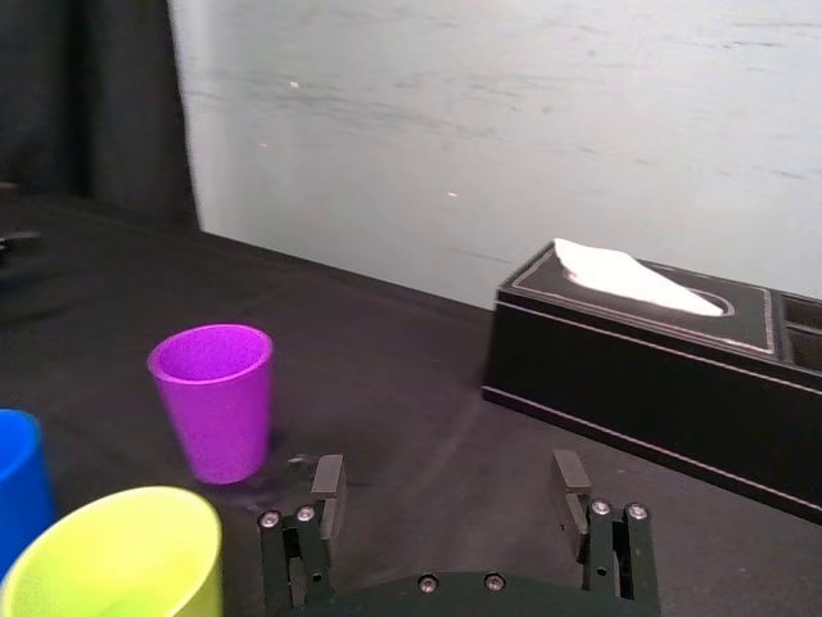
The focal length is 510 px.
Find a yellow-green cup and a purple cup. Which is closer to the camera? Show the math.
Yellow-green cup: pixel (135, 553), depth ≈ 19.7 cm
Purple cup: pixel (209, 369), depth ≈ 32.2 cm
Comparison: 19.7 < 32.2
Closer: yellow-green cup
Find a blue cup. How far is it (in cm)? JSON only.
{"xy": [27, 507], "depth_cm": 21.4}
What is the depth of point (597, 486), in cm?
31.9
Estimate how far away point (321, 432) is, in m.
0.350
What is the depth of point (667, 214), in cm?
63.7
